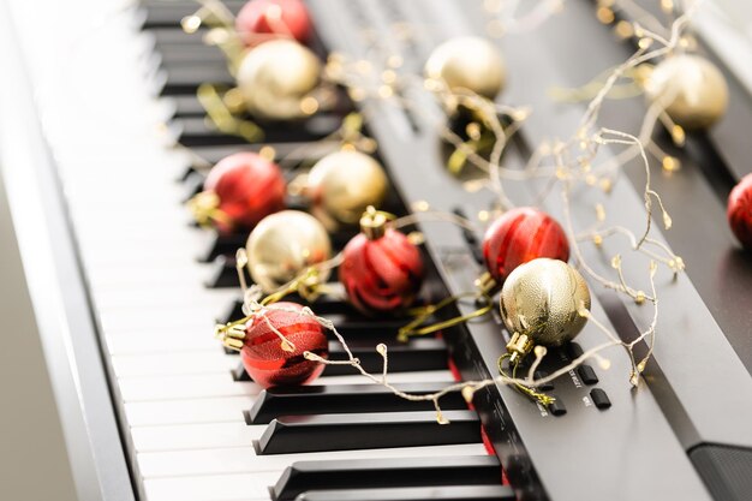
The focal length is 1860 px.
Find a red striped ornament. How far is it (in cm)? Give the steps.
Pixel: (273, 350)
Opposite edges: (249, 375), (314, 318)
Span in the image = √((314 − 249)² + (375 − 318)²) = 86 px
Real span ≈ 3.4 cm
Distance = focal length × real span ÷ span in the image = 1860 × 3.4 ÷ 86 = 73.5 cm
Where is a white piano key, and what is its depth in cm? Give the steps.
Pixel: (276, 460)
Opposite edges: (139, 465), (483, 448)
Span in the image = √((483 − 139)² + (465 − 448)²) = 344 px
Real span ≈ 13.4 cm
Distance = focal length × real span ÷ span in the image = 1860 × 13.4 ÷ 344 = 72.5 cm
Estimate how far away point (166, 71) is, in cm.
96.5
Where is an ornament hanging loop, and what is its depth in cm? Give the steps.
Pixel: (446, 323)
Opposite edges: (397, 334), (490, 298)
Span in the image = √((490 − 397)² + (334 − 298)²) = 100 px
Real span ≈ 4.3 cm
Distance = focal length × real span ÷ span in the image = 1860 × 4.3 ÷ 100 = 80.0 cm
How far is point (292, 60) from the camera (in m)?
0.931
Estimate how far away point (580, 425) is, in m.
0.700
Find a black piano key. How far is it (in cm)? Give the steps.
Pixel: (366, 433)
Opposite edges: (254, 445), (479, 425)
Span in the image = √((479 − 254)² + (445 − 425)²) = 226 px
Real span ≈ 8.9 cm
Distance = focal length × real span ÷ span in the image = 1860 × 8.9 ÷ 226 = 73.2 cm
